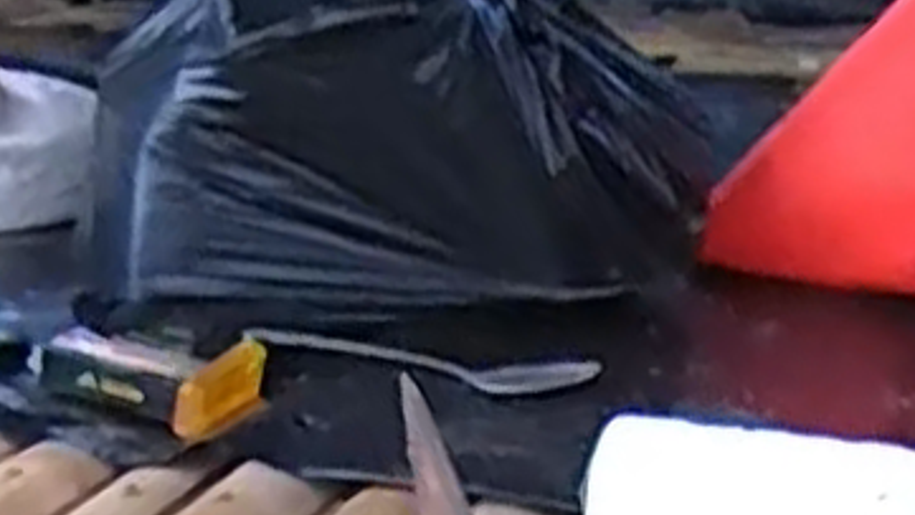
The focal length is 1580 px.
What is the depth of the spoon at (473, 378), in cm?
69.9
